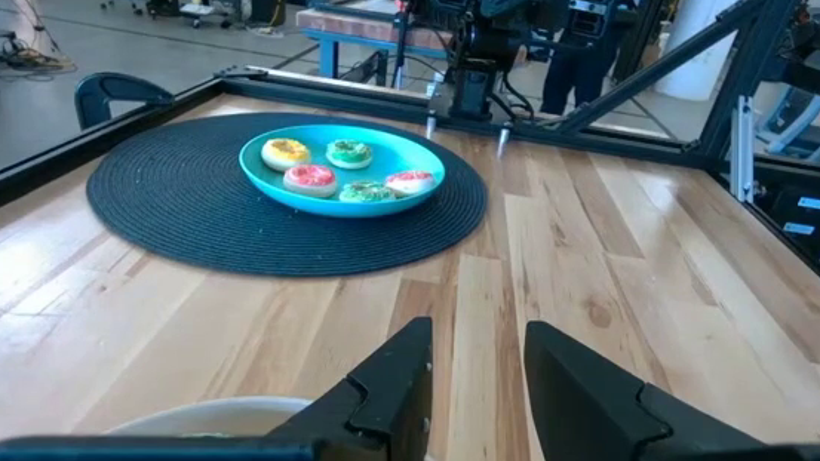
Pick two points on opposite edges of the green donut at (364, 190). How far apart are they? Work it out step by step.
Real size ≈ 4.5 cm
Opposite edges: (341, 191), (392, 191)
Size in the image = 392 − 341 = 51 px
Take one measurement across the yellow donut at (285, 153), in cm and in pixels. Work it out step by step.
Real size ≈ 4.7 cm
Opposite edges: (261, 155), (309, 155)
Size in the image = 309 − 261 = 48 px
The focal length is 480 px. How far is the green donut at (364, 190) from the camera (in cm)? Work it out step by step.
Distance from the camera = focal length × real size ÷ size in the image = 480 × 4.5 ÷ 51 = 42.4 cm
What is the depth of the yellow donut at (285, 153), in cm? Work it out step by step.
Distance from the camera = focal length × real size ÷ size in the image = 480 × 4.7 ÷ 48 = 47.0 cm
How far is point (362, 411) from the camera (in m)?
0.06
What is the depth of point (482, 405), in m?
0.28
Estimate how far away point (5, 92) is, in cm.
300.0
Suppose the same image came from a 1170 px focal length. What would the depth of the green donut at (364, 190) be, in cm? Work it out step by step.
Distance from the camera = focal length × real size ÷ size in the image = 1170 × 4.5 ÷ 51 = 103.2 cm
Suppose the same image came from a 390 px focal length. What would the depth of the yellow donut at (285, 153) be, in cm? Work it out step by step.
Distance from the camera = focal length × real size ÷ size in the image = 390 × 4.7 ÷ 48 = 38.2 cm
